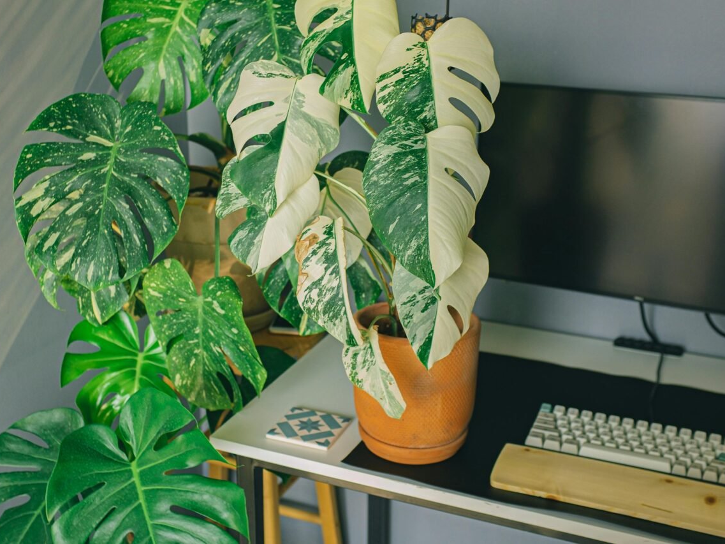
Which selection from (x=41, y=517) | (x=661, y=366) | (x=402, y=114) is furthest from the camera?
(x=661, y=366)

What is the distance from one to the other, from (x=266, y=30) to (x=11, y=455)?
76 centimetres

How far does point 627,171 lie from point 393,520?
1006 mm

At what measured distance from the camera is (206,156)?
6.45ft

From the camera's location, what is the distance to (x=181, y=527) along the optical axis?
1126 mm

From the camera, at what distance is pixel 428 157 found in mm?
988

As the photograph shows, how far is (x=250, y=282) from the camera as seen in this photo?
1656 mm

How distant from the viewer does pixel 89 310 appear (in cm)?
134

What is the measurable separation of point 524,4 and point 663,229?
51 centimetres

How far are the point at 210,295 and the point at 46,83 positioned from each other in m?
0.50

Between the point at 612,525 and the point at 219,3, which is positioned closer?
the point at 612,525

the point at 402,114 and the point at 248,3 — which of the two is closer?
the point at 402,114

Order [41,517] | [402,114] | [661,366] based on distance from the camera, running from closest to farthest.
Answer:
[402,114] → [41,517] → [661,366]

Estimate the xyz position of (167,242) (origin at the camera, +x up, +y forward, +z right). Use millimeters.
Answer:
(44, 1222, -289)

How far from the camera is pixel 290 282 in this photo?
1460 millimetres

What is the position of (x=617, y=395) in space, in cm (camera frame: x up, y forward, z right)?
(-21, 140, 43)

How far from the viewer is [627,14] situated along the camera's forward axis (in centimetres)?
147

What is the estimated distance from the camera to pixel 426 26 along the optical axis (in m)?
1.15

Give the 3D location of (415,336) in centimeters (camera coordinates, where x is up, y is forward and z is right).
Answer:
(-8, 102, 7)

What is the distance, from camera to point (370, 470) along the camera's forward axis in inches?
47.3

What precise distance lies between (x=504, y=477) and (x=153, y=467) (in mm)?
498

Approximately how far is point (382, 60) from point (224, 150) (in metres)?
0.71

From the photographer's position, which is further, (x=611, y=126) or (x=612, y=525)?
(x=611, y=126)
